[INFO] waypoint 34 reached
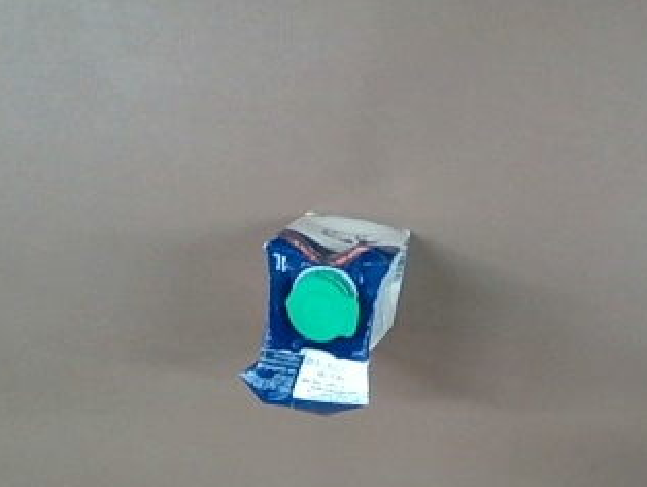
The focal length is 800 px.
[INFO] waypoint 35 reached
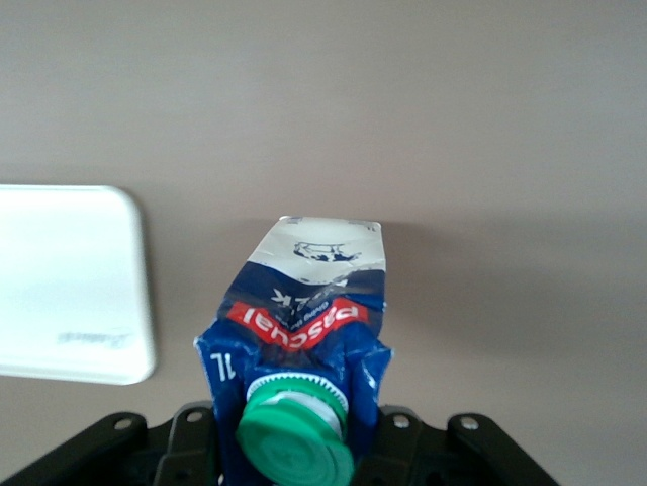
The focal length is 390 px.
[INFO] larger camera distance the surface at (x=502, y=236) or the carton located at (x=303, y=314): the surface at (x=502, y=236)
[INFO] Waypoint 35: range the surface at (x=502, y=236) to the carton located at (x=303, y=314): 27.4 cm
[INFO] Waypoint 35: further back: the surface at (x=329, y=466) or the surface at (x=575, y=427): the surface at (x=575, y=427)
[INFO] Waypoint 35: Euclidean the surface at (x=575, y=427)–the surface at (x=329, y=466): 41.0 cm
